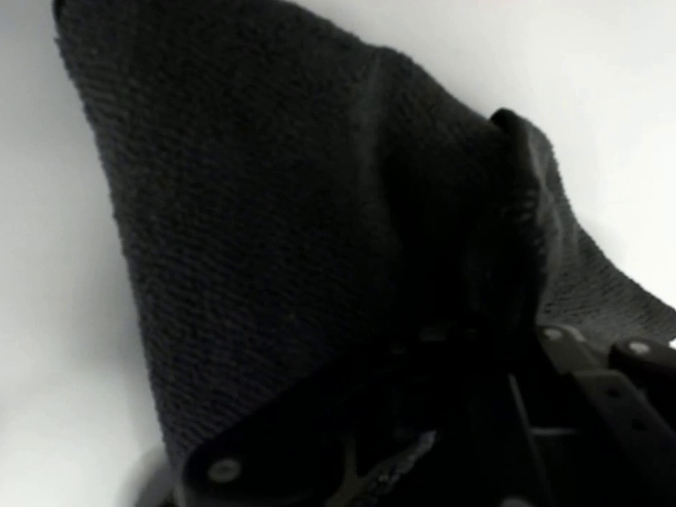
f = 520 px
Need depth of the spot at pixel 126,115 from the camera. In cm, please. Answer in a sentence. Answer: The spot at pixel 126,115 sits 12.6 centimetres from the camera.
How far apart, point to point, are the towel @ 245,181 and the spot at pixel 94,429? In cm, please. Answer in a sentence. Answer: The distance from the towel @ 245,181 to the spot at pixel 94,429 is 7.5 centimetres.
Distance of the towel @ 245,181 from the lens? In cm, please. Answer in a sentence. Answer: From where the picture was taken, the towel @ 245,181 is about 13.2 centimetres away.
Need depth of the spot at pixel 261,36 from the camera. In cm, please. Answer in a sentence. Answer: Along the camera's viewing axis, the spot at pixel 261,36 is 13.3 centimetres out.
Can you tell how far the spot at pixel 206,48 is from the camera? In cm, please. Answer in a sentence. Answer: Along the camera's viewing axis, the spot at pixel 206,48 is 13.0 centimetres out.
